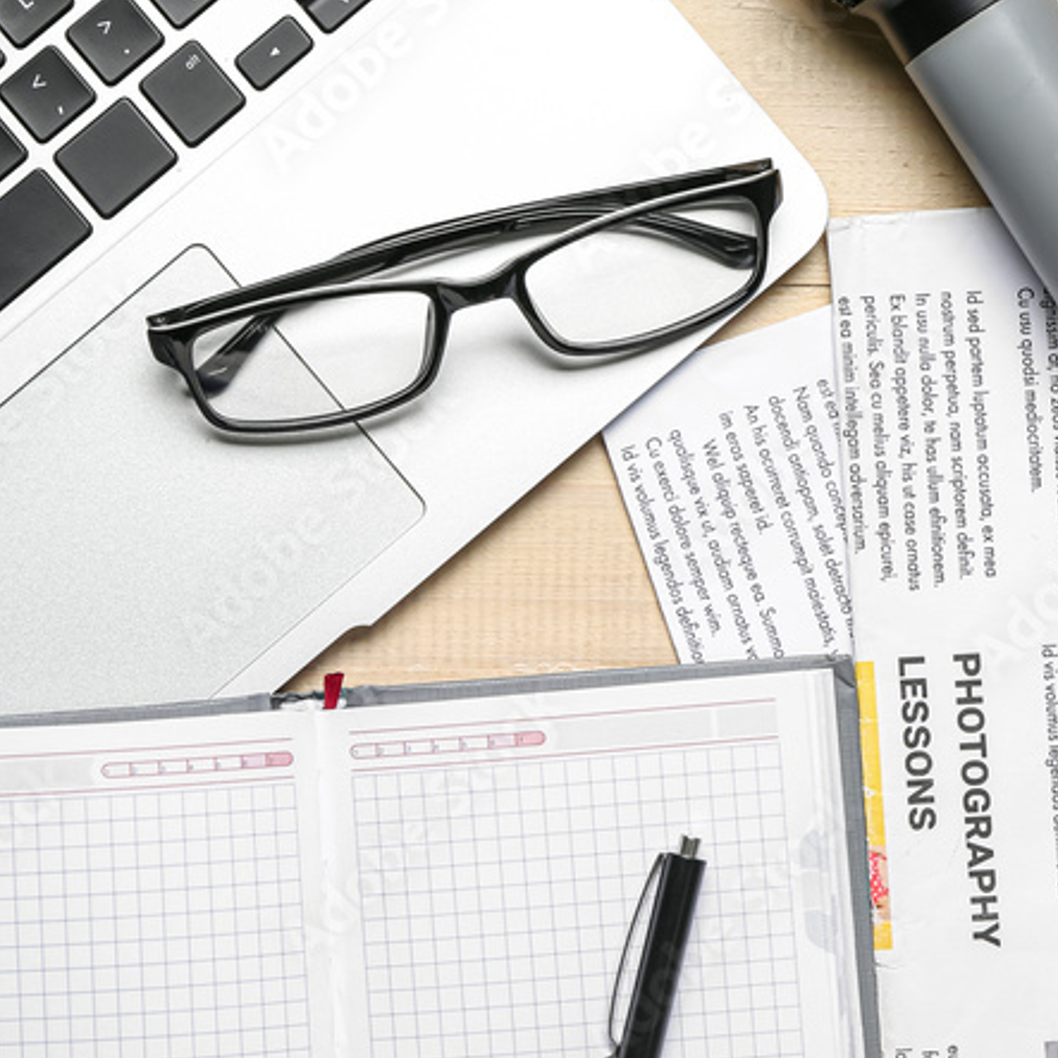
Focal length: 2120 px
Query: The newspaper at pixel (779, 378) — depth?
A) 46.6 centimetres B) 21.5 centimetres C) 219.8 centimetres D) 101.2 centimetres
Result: A)
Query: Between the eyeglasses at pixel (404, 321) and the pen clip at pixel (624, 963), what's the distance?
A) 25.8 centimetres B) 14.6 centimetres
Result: B)
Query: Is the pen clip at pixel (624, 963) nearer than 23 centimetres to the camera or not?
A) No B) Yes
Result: A)
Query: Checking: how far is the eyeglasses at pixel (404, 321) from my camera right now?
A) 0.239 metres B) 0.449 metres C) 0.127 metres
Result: B)
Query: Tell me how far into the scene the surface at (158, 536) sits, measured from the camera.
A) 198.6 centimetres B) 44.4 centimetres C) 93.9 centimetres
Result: B)
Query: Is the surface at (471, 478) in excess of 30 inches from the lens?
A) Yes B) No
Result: B)
